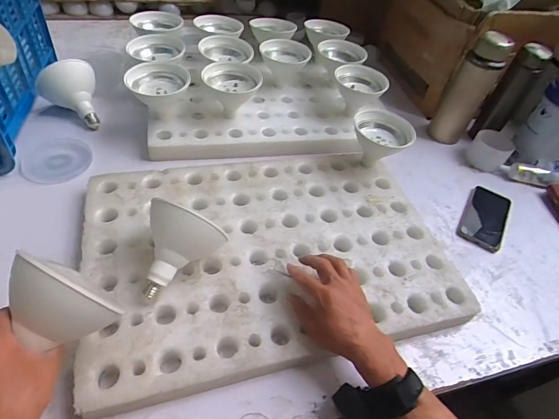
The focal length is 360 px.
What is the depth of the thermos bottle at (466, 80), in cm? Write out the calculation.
Edge pixels: (502, 33), (437, 142)
True size ≈ 29.2 cm
Apparent size = sqrt((502 - 437)^2 + (142 - 33)^2) = 127 px
Depth = focal length * true size / apparent size = 360 * 29.2 / 127 = 82.8 cm
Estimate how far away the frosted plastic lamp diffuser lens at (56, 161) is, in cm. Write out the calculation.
Edge pixels: (20, 169), (92, 154)
True size ≈ 13.8 cm
Apparent size = sqrt((92 - 20)^2 + (169 - 154)^2) = 74 px
Depth = focal length * true size / apparent size = 360 * 13.8 / 74 = 67.1 cm
